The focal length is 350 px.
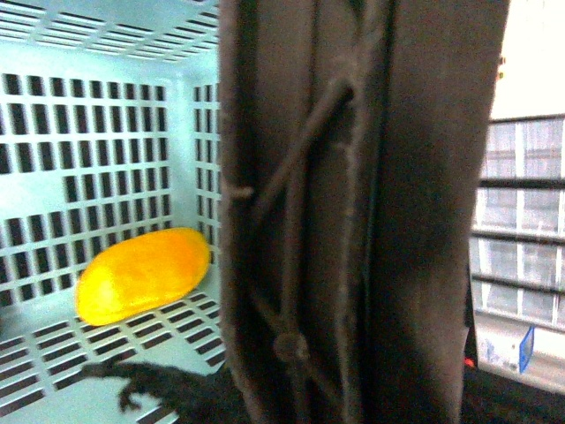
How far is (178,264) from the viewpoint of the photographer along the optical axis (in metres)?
0.310

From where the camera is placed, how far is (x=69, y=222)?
0.282 m

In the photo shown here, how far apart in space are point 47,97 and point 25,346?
0.185 m

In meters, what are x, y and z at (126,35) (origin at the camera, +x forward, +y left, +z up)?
(0.229, 0.102, 0.119)

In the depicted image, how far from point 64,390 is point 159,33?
0.790 feet

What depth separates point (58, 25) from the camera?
0.201 meters

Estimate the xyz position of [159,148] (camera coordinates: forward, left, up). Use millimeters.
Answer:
(318, 111, 62)

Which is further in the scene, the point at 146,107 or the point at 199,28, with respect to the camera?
the point at 146,107

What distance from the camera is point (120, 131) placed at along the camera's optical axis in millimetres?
294

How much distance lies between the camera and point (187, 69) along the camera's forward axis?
30.0 cm

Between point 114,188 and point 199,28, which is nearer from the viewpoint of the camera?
point 199,28

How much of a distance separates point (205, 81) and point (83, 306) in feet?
0.686

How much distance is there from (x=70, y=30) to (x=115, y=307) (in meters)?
0.196

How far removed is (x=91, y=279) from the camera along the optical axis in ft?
0.911

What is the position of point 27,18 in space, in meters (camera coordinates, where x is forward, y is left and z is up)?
(0.188, 0.137, 0.107)

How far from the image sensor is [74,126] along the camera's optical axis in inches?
10.65

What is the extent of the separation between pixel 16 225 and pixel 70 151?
0.067m

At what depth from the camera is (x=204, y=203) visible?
0.332 metres

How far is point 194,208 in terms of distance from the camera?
337mm
